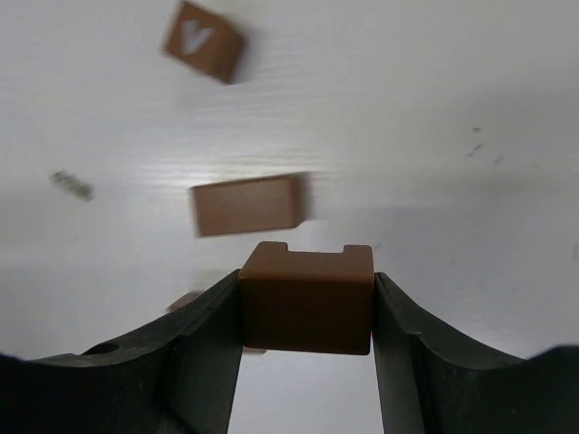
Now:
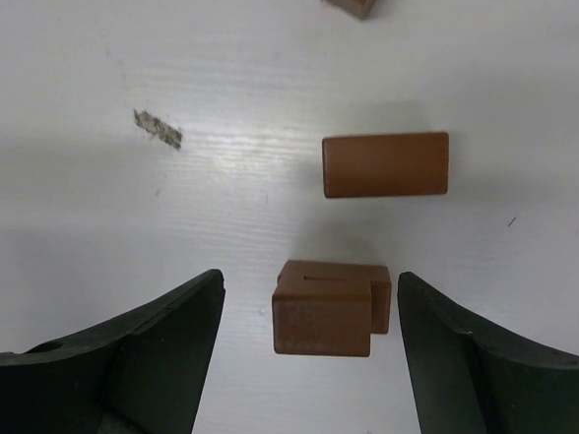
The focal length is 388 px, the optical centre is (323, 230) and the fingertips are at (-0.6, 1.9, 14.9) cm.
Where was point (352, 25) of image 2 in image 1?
[220, 89]
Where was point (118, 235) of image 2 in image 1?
[49, 275]
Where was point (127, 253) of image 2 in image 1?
[59, 290]
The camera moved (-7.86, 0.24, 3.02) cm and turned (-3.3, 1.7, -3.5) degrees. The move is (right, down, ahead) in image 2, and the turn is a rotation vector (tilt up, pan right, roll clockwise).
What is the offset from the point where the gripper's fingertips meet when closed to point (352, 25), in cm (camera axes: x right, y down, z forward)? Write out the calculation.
In image 1: (220, 89)
Lens distortion: small
Corrected for the turn = (220, 89) rotated by (3.3, -1.7, 3.5) degrees = (215, 55)
Disparity in x = 215 - 352 = -137 px
Pixels from centre = 215 - 323 = -108 px
Depth = (focal length × move right - pixels from centre × move ahead) / disparity = (388 × (-7.86) - (-108) × 3.02) / (-137) = (-3049.68 - (-326.16)) / (-137) = -2723.52 / (-137) = 19.9 cm
Right of the camera = (x - centre x) × depth / focal length = (352 - 323) × 19.9 / 388 = 1.5 cm
Down from the camera = (y - centre y) × depth / focal length = (25 - 230) × 19.9 / 388 = -10.5 cm
From the fingertips = (right, down, depth) - fingertips = (1.5, -10.5, 19.9) - (-0.6, 1.9, 14.9) = (2.1, -12.4, 5.0) cm
If I closed now, would that point be between the fingertips? no
